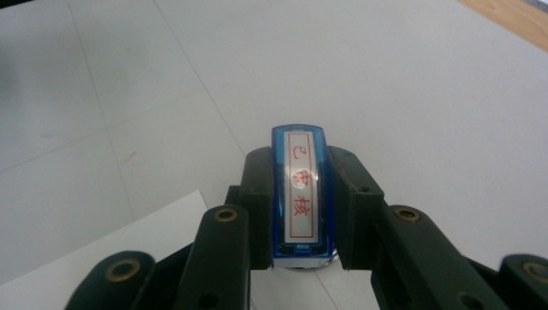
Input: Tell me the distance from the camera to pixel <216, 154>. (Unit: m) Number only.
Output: 0.222
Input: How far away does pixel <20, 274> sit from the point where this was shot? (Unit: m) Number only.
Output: 0.181
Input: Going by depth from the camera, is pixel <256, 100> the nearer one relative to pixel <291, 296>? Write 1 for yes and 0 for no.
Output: 0
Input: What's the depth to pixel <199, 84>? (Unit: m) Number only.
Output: 0.263
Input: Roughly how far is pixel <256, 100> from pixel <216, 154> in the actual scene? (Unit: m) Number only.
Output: 0.063
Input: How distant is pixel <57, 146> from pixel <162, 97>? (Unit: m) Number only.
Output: 0.094
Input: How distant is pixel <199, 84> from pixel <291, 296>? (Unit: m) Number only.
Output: 0.196
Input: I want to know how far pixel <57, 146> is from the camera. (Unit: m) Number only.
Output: 0.233
